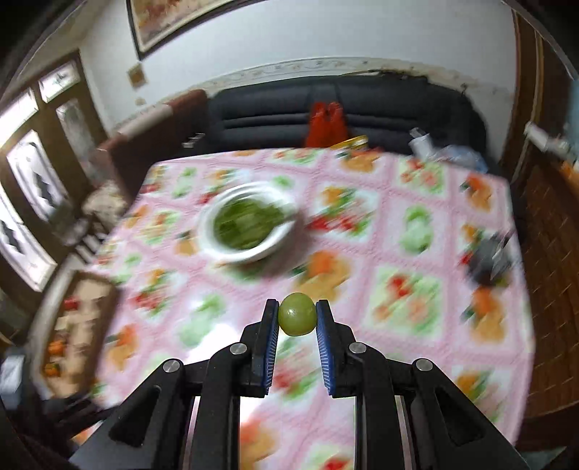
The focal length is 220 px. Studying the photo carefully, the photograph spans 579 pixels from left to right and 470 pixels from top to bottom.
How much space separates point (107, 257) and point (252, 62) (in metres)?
1.573

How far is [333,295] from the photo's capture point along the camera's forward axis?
10.91 inches

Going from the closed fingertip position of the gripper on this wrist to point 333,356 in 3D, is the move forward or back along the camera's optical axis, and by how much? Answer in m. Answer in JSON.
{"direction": "back", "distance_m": 0.056}

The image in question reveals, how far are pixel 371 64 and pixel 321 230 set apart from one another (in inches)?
52.30

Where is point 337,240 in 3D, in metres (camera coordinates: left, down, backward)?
(-0.063, -0.013, -0.329)

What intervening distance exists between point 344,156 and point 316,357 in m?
0.338

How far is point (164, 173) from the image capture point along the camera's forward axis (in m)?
0.494

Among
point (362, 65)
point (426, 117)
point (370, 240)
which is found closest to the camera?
point (370, 240)

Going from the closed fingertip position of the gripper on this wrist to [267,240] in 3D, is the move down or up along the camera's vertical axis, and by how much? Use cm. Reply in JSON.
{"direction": "up", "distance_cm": 4.8}

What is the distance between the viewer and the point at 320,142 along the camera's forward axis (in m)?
1.084

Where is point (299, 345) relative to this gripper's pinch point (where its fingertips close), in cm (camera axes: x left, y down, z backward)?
(-0.3, 7.5, -11.3)

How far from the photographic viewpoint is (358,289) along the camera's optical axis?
0.277 meters

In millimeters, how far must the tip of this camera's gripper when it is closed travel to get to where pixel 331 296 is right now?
156

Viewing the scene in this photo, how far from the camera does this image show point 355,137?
102.7cm

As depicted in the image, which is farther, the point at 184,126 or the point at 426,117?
the point at 184,126

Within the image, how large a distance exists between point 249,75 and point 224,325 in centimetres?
171.0

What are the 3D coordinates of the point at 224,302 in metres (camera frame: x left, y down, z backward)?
(0.098, 0.074, -0.292)

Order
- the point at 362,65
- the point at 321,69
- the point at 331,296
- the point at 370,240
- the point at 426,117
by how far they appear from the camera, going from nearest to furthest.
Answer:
the point at 331,296 → the point at 370,240 → the point at 426,117 → the point at 362,65 → the point at 321,69

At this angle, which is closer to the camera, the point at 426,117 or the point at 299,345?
the point at 299,345

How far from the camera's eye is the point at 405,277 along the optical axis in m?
0.275

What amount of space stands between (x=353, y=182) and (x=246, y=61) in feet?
5.107

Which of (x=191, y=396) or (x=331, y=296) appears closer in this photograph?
(x=191, y=396)

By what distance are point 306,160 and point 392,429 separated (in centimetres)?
41.4

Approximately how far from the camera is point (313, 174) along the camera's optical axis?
0.382 meters

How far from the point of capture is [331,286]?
286mm

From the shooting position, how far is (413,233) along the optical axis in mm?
306

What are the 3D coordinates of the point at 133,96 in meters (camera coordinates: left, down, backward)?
(1.839, -1.736, -1.562)
